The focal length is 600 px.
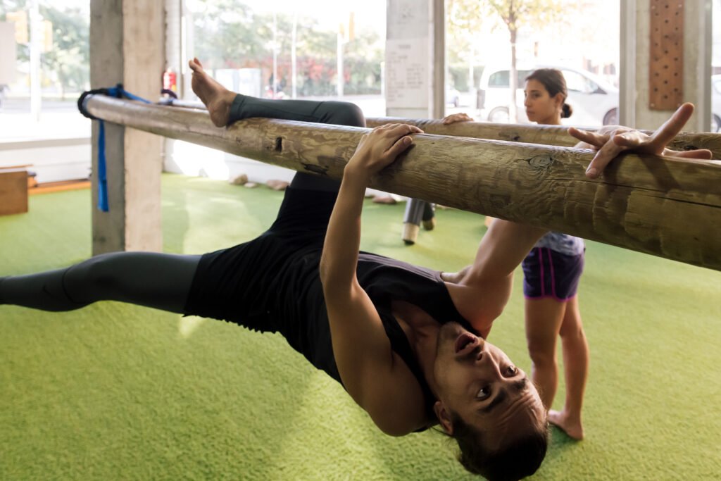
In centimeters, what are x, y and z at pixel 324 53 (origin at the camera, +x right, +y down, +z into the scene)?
(-45, -235, 754)

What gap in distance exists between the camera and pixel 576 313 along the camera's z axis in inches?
82.2

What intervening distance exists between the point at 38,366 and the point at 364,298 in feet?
6.45

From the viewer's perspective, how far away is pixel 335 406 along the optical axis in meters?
2.25

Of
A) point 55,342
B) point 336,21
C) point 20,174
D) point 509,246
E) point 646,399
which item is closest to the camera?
point 509,246

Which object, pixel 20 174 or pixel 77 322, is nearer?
pixel 77 322

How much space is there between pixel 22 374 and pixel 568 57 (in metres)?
5.01

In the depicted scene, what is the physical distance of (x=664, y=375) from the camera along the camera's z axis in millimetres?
2523

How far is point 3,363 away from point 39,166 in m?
5.52

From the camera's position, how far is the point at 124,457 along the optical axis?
1906 millimetres

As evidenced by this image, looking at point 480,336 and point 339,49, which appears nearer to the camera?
point 480,336

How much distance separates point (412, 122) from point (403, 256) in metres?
2.16

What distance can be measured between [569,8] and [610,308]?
3.17 metres

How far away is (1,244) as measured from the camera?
4.46 meters

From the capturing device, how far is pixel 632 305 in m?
3.36

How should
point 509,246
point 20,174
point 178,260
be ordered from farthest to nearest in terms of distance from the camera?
point 20,174, point 178,260, point 509,246

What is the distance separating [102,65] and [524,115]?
3945 mm

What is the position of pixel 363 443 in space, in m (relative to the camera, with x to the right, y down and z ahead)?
(0.01, 0.68, 2.01)

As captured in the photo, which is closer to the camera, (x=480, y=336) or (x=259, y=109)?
(x=480, y=336)

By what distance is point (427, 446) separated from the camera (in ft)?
6.64

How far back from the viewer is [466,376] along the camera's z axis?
1.27 m

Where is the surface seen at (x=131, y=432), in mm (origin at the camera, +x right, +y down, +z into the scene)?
(-784, 657, 2043)

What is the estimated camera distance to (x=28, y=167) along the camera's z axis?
6723 mm
